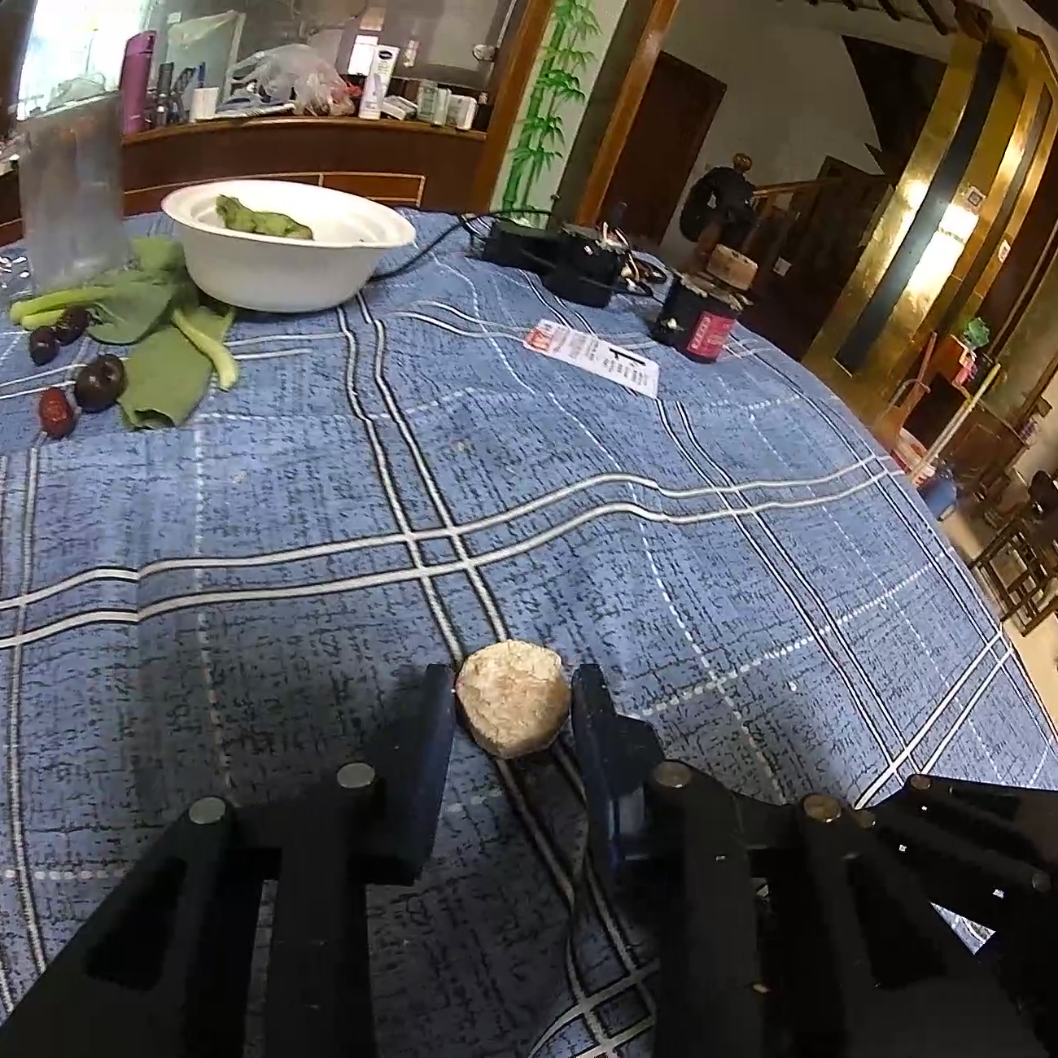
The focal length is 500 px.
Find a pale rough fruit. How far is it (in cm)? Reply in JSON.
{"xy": [512, 698], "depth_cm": 12.2}
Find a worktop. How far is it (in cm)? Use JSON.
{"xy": [599, 503], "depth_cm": 19.4}
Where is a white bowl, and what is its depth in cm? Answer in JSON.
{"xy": [286, 242], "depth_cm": 17.7}
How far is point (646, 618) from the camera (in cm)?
16.6
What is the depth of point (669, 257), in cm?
382.5
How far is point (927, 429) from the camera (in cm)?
169.6
